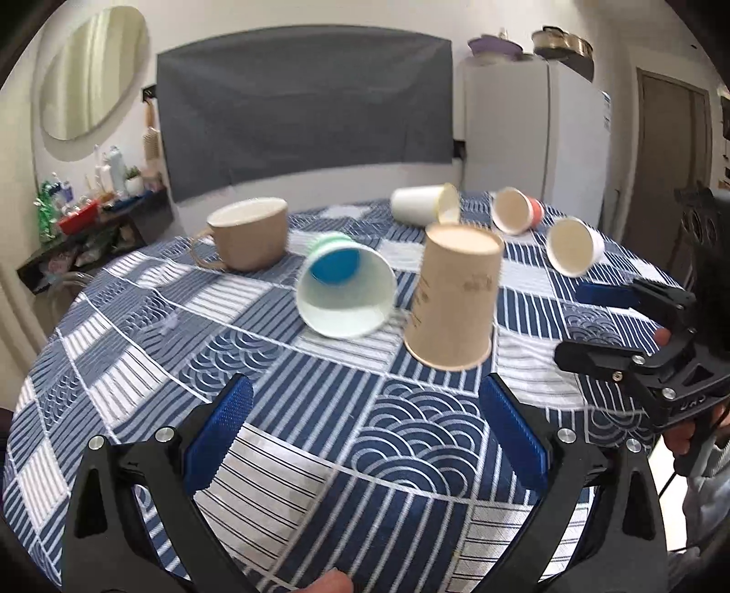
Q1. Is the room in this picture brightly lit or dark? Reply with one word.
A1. Bright

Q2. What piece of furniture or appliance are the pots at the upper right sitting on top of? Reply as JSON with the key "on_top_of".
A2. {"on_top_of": "white refrigerator"}

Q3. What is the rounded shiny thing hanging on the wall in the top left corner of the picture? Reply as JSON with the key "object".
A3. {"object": "mirror"}

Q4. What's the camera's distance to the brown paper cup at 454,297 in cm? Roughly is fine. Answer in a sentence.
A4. It's roughly 16 cm from the lens.

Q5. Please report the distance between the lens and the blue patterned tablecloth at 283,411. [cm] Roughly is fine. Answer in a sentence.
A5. The depth is 16 cm.

